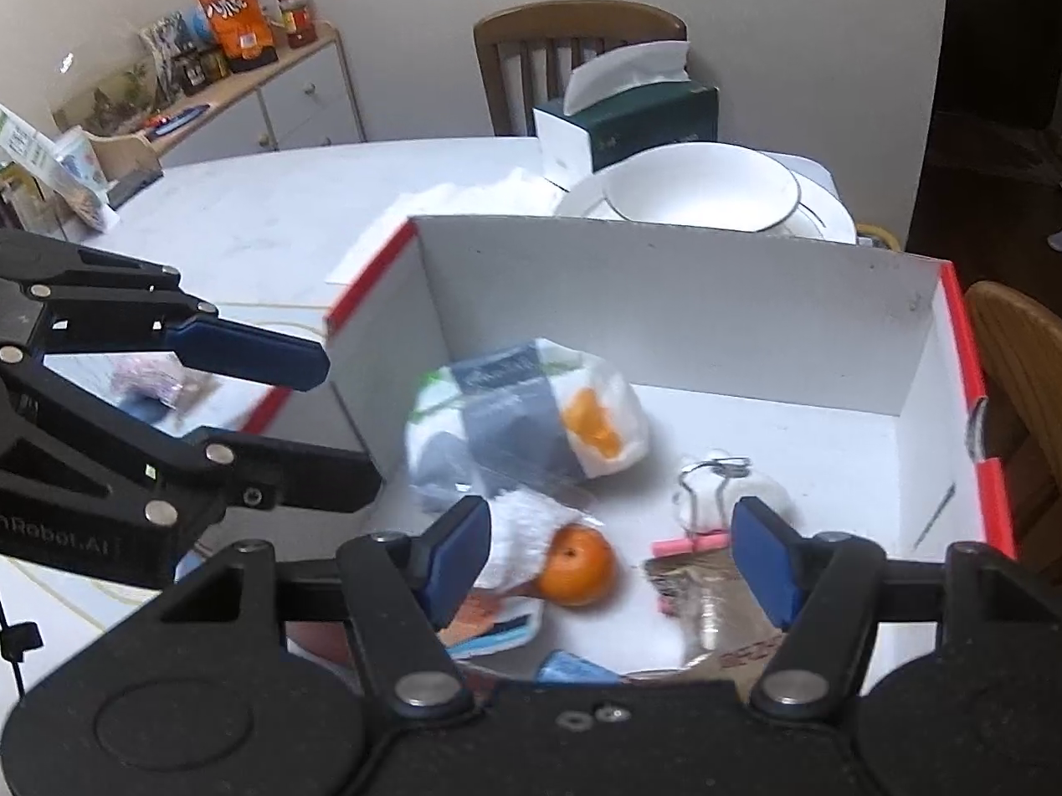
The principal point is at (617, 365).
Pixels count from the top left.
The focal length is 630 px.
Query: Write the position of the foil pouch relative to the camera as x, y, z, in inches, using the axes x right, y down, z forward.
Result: [1.5, 3.5, 8.4]
